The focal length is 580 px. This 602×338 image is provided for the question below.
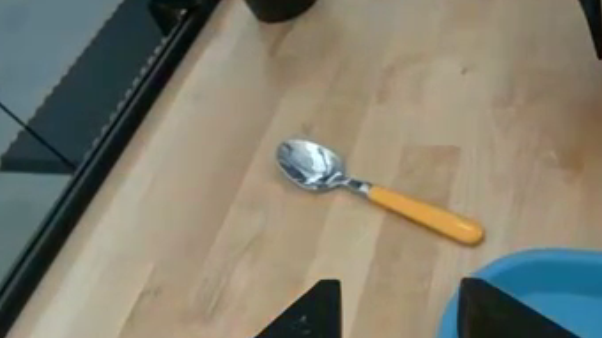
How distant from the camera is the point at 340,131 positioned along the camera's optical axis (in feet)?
1.73

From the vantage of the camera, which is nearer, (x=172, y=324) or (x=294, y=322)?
(x=294, y=322)

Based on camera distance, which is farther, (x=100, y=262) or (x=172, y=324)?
(x=100, y=262)

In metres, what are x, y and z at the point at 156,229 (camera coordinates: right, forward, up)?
(-0.128, 0.523, -0.055)

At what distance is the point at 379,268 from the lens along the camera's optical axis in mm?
415

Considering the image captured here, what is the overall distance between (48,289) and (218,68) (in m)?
0.29

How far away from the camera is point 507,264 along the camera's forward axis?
1.181ft

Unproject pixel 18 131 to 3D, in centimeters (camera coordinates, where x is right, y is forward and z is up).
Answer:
(-115.7, 247.3, 14.7)

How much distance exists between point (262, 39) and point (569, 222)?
40.7 cm

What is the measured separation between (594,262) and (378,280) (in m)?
0.15

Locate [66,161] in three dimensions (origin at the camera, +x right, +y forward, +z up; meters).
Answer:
(-0.847, 2.161, 0.021)

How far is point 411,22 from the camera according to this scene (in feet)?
1.96

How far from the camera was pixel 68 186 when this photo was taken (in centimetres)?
57.5

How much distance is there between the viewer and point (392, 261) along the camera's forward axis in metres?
0.42

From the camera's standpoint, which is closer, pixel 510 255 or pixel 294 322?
pixel 294 322

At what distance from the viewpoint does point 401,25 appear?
1.969 feet

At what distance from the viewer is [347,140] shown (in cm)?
51.5

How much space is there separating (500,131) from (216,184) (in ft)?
0.83

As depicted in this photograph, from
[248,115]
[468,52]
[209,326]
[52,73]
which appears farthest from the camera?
[52,73]

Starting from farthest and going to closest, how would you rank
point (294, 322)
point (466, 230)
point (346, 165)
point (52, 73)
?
point (52, 73) > point (346, 165) > point (466, 230) > point (294, 322)

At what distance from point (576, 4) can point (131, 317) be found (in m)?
0.49

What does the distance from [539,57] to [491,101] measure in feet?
0.21

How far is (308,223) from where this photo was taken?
466 millimetres
